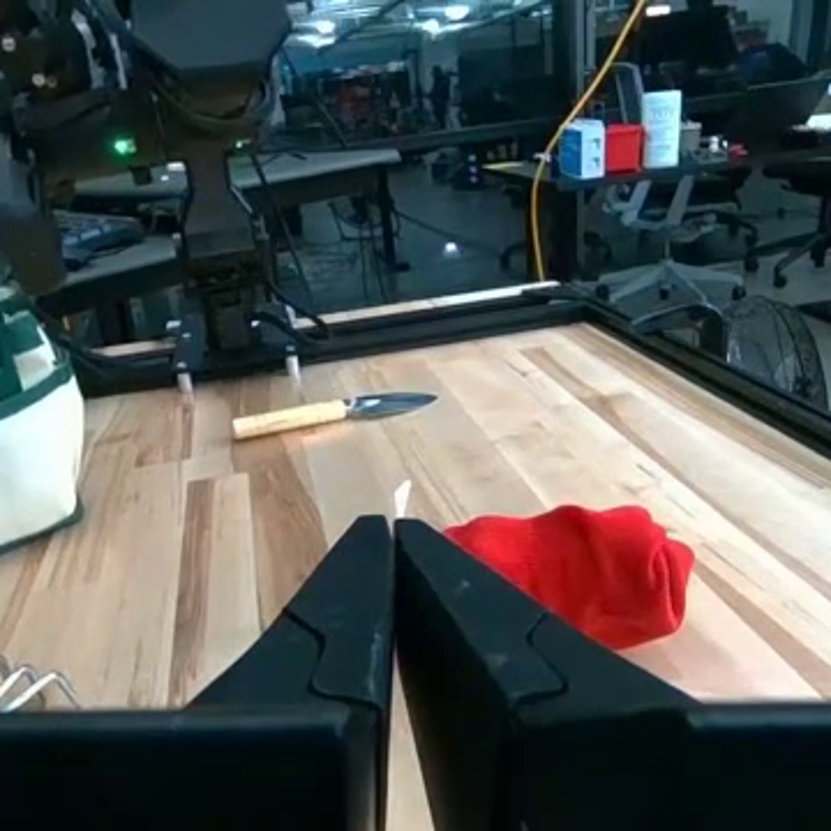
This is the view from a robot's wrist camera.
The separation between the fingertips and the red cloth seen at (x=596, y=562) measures 24cm.
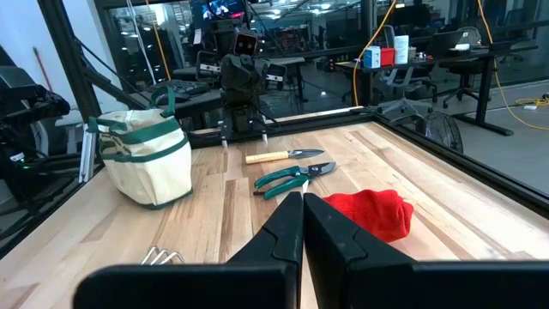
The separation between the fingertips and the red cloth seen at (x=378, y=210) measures 24cm.
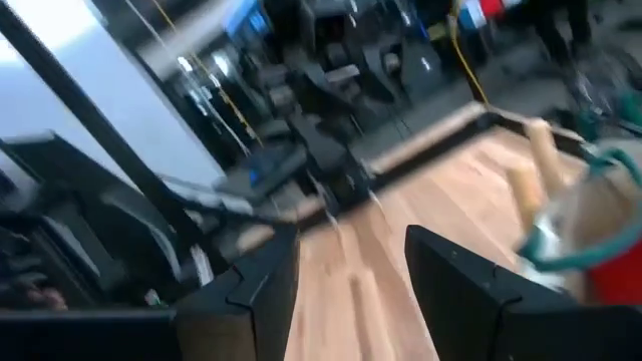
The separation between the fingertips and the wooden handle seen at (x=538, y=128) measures 26cm.
